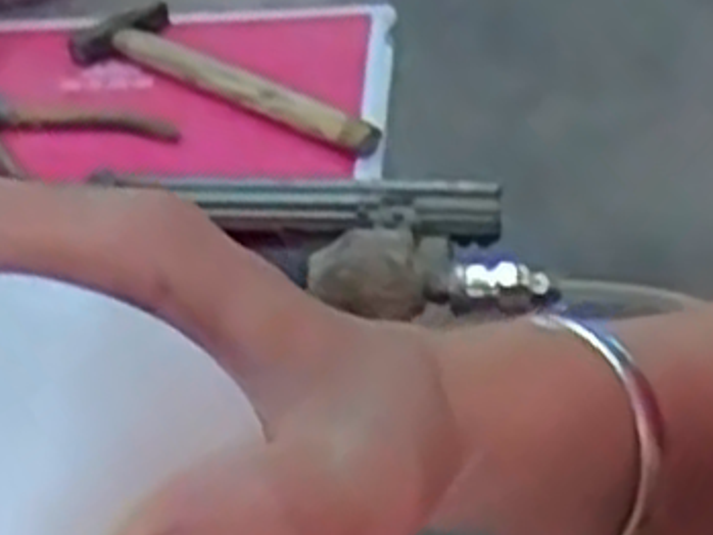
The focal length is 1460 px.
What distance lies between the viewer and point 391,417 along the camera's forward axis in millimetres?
255

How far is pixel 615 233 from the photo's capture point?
2188 millimetres

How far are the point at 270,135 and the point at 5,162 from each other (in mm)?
164

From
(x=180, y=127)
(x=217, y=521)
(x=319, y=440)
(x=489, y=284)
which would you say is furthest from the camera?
(x=180, y=127)

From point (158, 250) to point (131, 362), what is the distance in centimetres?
3.4

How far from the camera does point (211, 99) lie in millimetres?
881

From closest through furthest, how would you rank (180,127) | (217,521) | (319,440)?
1. (217,521)
2. (319,440)
3. (180,127)

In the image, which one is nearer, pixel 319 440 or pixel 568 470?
pixel 319 440

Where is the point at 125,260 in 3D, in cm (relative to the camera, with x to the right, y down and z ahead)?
(-3.9, -0.1, 24.5)

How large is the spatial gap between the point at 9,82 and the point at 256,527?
74.4cm

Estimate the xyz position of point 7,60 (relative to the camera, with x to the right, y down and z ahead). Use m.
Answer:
(-0.229, -0.136, 0.946)

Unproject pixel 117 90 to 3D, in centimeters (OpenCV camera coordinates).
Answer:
(-15.0, -11.1, 90.9)

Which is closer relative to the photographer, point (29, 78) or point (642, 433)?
point (642, 433)

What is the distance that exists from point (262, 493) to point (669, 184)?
7.059ft

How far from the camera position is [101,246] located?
0.800 ft

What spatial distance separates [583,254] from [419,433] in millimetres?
1894

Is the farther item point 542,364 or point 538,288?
point 538,288

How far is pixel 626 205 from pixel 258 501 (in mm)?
2070

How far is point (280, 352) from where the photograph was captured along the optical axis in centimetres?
25.5

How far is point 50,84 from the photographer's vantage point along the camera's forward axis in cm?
92.1

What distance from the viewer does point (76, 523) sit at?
20.5cm

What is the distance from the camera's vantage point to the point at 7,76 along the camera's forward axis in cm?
92.3

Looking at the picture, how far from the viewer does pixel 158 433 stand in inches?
8.58
